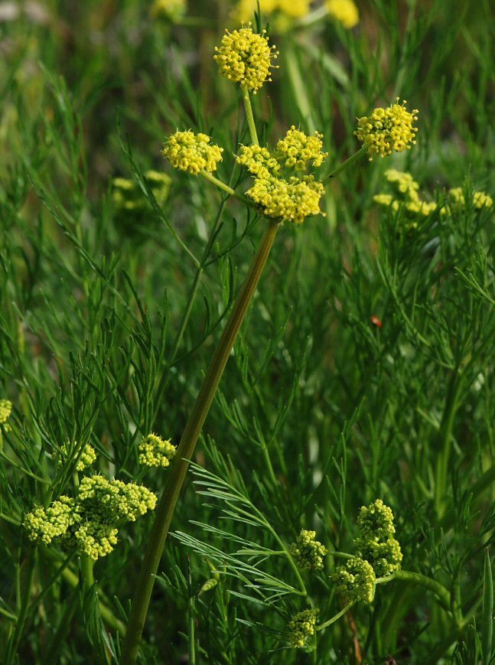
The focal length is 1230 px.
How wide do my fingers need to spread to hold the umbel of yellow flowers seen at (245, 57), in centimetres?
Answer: 1.4 centimetres.
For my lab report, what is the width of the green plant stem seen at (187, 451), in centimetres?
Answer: 0.3 centimetres.
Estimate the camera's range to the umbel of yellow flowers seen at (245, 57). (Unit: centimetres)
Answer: 26.1 centimetres.
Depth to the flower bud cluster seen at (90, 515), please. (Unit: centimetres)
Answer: 26.2 centimetres.
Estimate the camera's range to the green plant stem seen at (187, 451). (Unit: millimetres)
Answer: 261 millimetres.
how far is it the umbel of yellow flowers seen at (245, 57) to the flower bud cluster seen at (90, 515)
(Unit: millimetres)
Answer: 103 millimetres.
